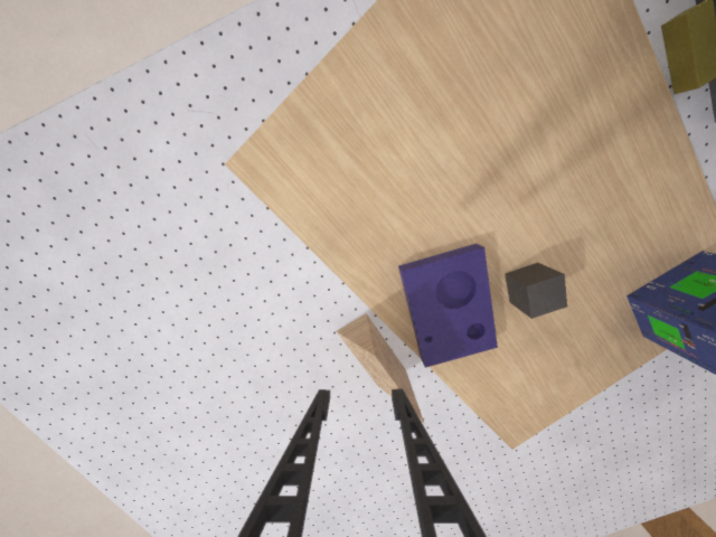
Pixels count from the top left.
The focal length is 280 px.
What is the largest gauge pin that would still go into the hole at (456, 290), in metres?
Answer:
0.038
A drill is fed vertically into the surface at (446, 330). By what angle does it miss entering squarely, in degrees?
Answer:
0
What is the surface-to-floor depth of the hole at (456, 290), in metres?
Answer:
0.009
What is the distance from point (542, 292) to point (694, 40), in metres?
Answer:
0.209
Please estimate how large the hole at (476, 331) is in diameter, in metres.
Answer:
0.018
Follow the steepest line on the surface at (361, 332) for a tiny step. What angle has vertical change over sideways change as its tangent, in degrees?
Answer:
90
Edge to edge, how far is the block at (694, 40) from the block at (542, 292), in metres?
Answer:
0.167
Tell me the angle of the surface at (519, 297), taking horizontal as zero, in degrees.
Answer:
90
